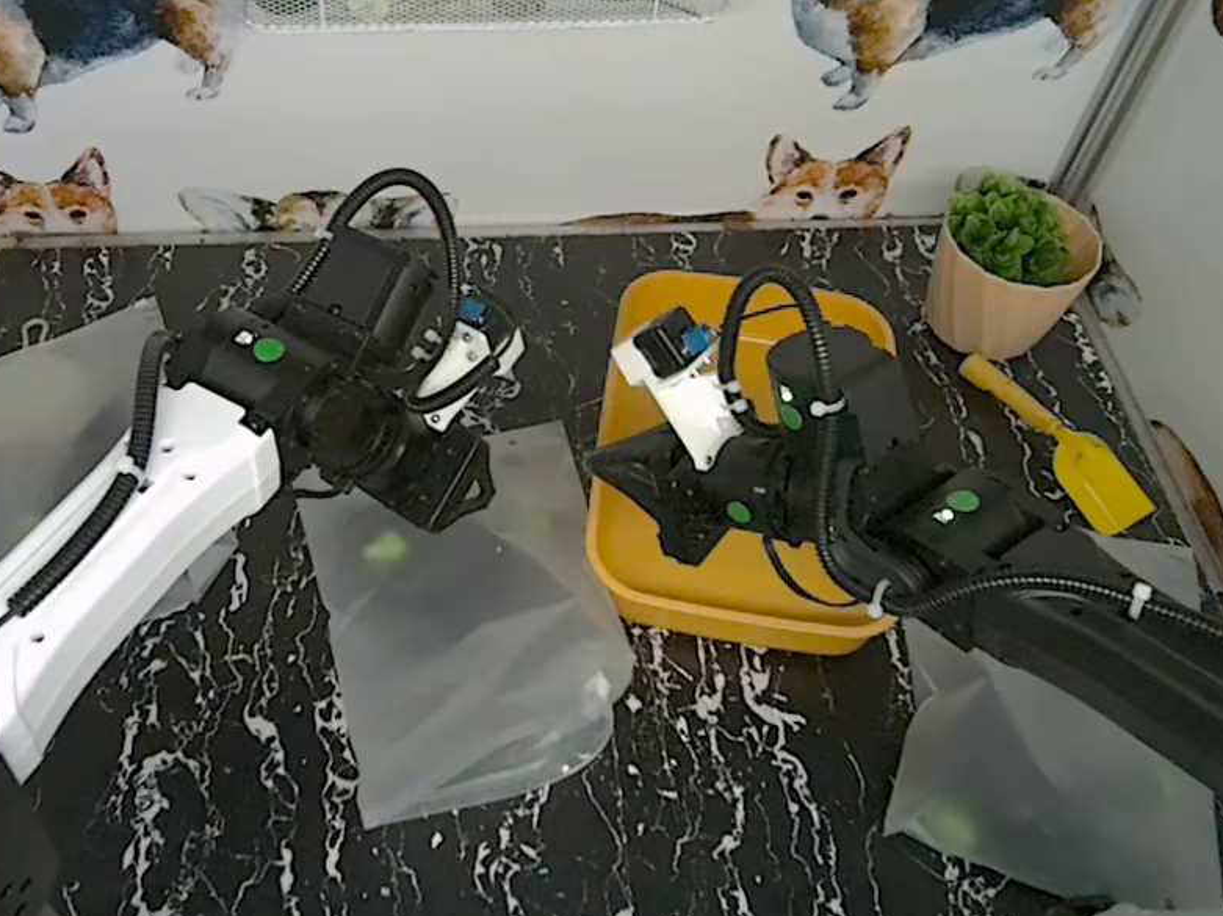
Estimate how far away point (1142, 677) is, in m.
0.509
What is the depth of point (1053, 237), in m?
1.075
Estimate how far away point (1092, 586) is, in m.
0.525
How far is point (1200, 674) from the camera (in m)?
0.495
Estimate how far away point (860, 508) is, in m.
0.614
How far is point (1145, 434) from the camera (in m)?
1.137
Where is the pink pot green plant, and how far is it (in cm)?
(1012, 260), 105.7 cm
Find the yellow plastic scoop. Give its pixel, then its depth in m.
(1092, 476), 1.023 m
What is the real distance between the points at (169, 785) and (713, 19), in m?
0.730
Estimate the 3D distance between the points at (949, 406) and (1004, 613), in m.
0.583
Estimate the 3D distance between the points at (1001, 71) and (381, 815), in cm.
89.4
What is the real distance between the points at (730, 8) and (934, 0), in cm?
26.1
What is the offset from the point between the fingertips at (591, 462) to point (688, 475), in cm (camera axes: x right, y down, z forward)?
4.8, -0.3, -9.5
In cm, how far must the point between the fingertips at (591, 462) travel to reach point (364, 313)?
24.4
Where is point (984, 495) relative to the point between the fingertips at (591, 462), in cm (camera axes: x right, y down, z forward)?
18.0, -0.4, -19.6
